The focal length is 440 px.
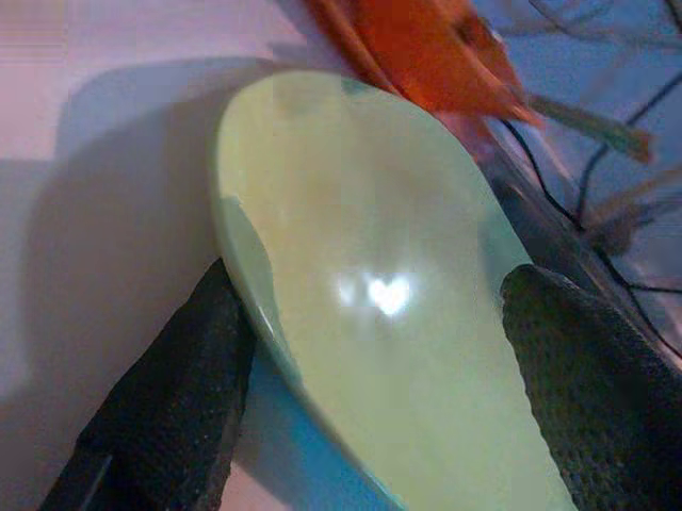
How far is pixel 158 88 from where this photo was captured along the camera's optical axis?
134 millimetres

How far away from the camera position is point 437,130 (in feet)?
0.780

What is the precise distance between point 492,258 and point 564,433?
162 mm

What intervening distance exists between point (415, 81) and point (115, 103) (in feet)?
0.672

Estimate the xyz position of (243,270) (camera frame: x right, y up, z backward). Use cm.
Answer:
(-1.8, -0.2, -8.0)

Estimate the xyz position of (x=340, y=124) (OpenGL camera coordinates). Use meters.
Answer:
(0.001, 0.055, -0.172)

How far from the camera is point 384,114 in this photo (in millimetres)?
204

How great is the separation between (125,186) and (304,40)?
0.159 m

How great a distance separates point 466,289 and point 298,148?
0.105m

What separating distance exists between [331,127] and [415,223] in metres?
0.059

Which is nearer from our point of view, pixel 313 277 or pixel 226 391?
pixel 226 391

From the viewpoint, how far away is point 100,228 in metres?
0.099

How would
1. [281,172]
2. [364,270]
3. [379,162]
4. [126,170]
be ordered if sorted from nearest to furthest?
[126,170] < [281,172] < [364,270] < [379,162]

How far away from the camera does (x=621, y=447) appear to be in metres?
0.061

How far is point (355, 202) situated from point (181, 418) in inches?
4.62

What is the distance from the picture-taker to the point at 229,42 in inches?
6.93

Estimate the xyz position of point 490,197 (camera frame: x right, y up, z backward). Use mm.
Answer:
(89, 37, -250)

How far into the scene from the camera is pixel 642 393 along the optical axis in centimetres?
6.1

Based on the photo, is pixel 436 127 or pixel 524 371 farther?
pixel 436 127

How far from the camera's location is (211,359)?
2.65 inches

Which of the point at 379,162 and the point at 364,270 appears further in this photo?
the point at 379,162

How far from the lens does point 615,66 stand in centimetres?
45.7

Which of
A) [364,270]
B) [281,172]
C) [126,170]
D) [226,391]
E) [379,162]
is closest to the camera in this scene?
[226,391]
